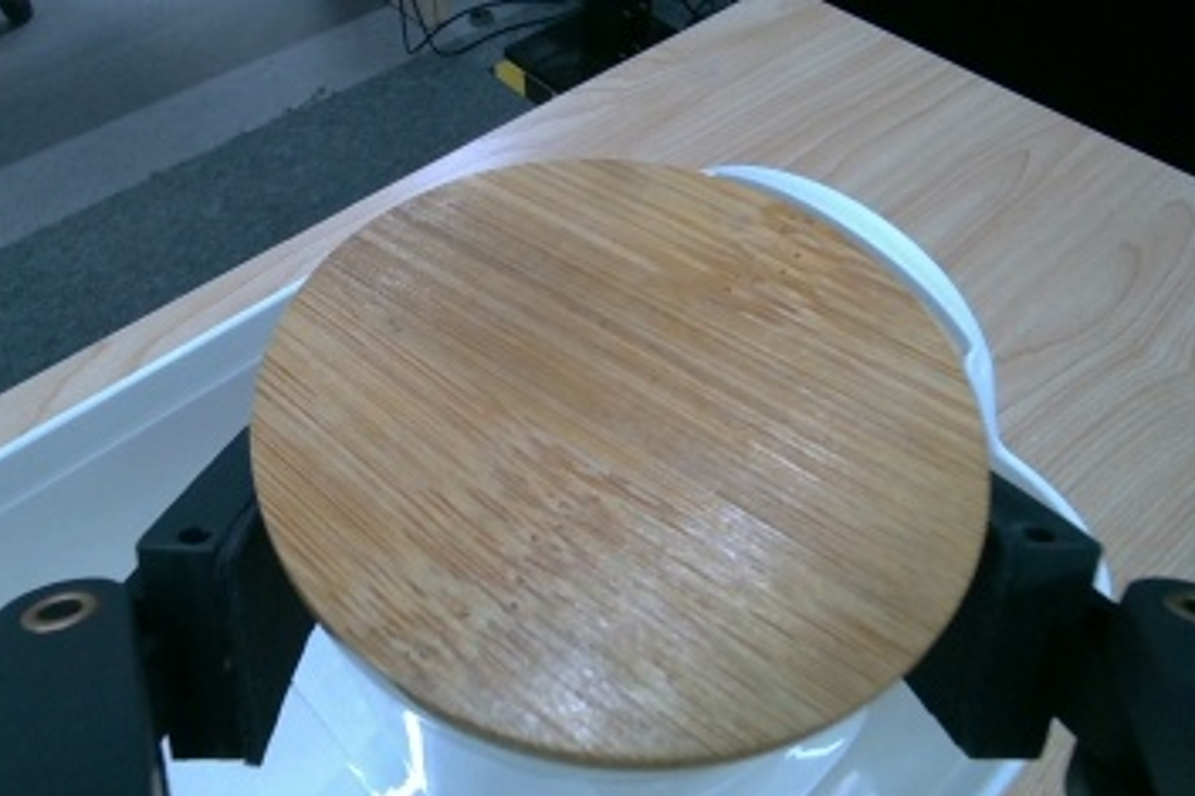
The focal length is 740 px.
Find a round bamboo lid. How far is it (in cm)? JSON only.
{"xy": [614, 458], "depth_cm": 6.9}
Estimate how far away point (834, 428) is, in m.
0.070
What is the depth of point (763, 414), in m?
0.071
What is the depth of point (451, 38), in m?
1.464
